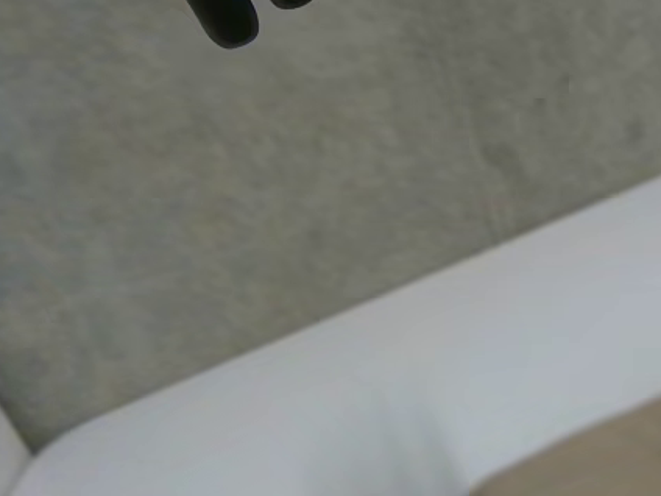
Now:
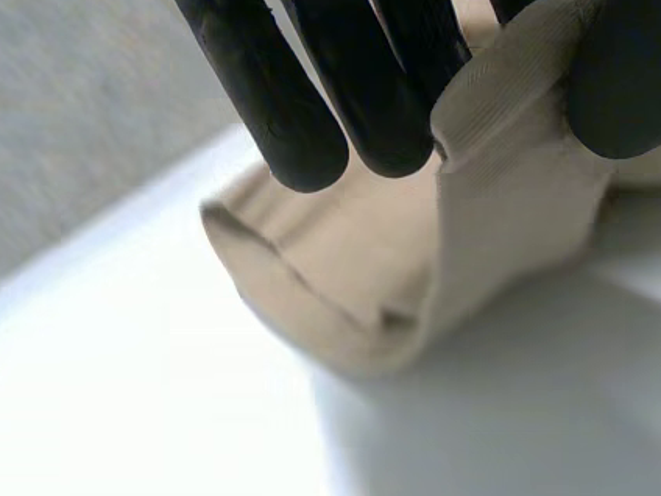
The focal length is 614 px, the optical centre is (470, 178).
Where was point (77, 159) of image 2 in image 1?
[275, 289]
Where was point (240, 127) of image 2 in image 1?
[413, 289]
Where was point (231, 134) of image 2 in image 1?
[403, 294]
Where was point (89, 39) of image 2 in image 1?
[314, 194]
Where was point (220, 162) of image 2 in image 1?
[393, 330]
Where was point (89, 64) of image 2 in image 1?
[308, 214]
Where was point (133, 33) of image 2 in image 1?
[349, 194]
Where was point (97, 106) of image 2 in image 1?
[304, 249]
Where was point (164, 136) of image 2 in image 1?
[348, 282]
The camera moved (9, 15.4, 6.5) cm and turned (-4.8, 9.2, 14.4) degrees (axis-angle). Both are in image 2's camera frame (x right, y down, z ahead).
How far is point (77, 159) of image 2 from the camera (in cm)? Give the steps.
Match in image 1: (275, 289)
Lens distortion: small
Corrected for the turn = (275, 289) rotated by (4.8, -9.2, -14.4) degrees = (195, 302)
Parallax in y = 302 − 159 = 143 px
Pixels from centre = 302 − 178 = 124 px
Depth = (focal length × move down − pixels from centre × move ahead) / parallax = (614 × 15.4 − 124 × 6.5) / 143 = (9455.6 − 806) / 143 = 8649.6 / 143 = 60.5 cm
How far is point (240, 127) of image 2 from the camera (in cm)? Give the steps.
Match in image 1: (413, 289)
Lens distortion: small
Corrected for the turn = (413, 289) rotated by (4.8, -9.2, -14.4) degrees = (337, 262)
Parallax in y = 262 − 127 = 135 px
Pixels from centre = 262 − 178 = 84 px
Depth = (focal length × move down − pixels from centre × move ahead) / parallax = (614 × 15.4 − 84 × 6.5) / 135 = (9455.6 − 546) / 135 = 8909.6 / 135 = 66.0 cm
